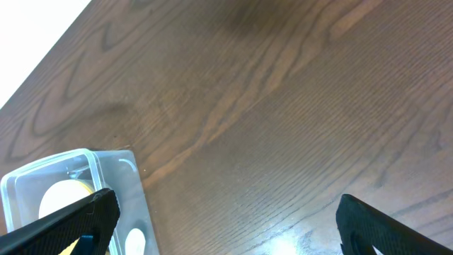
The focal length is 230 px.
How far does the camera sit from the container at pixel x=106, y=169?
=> 31.0cm
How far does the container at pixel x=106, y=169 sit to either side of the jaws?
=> left by 16.1cm
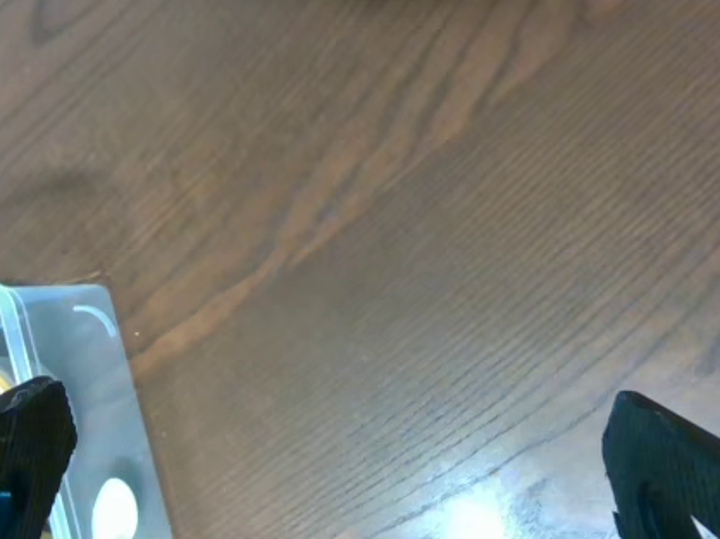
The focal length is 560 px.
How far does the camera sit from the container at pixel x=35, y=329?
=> 30.5cm
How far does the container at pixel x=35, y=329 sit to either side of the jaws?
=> left by 16.3cm
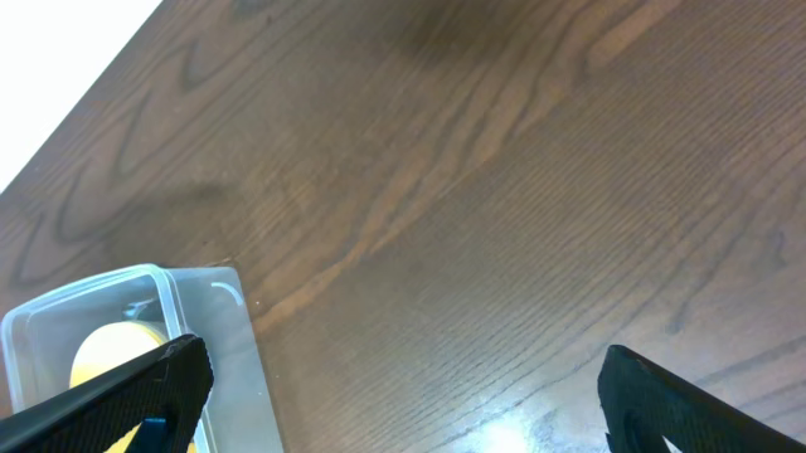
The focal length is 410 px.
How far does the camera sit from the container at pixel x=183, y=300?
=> 30.5cm
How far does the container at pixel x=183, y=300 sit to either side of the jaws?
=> left by 16.3cm
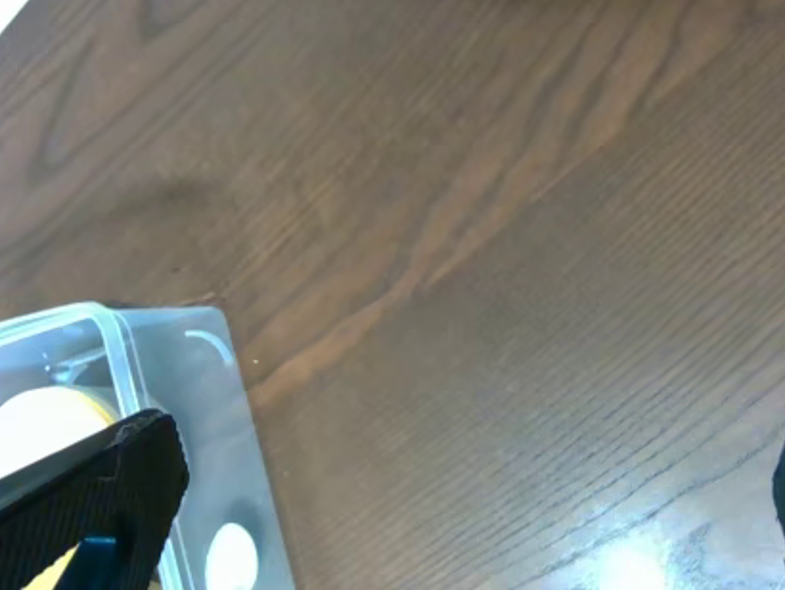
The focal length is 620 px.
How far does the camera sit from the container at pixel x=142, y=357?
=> 30.5cm
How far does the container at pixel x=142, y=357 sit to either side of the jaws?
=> left by 16.3cm
